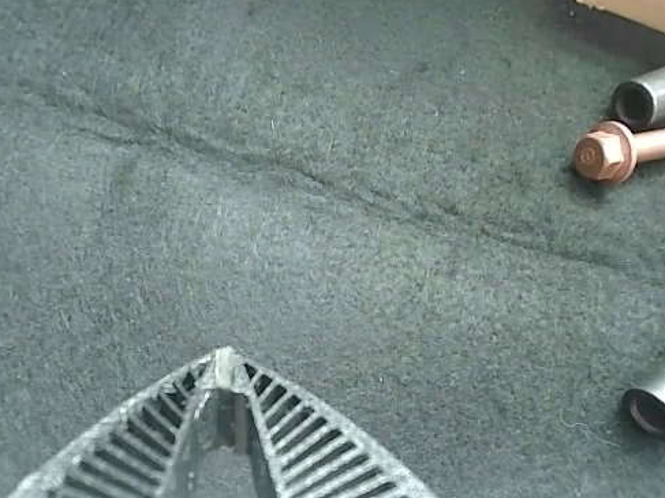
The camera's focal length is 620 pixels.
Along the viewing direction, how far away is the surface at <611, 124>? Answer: ~20.4 centimetres
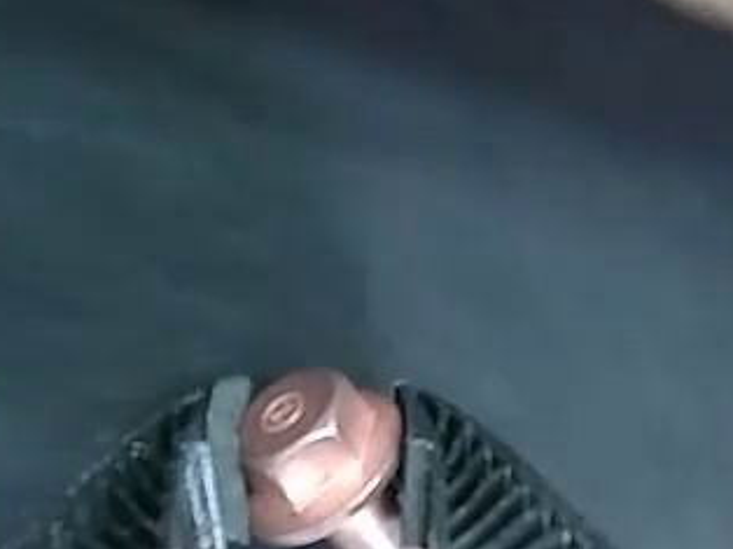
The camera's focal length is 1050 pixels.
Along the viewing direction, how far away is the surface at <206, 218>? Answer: ~12.2 centimetres
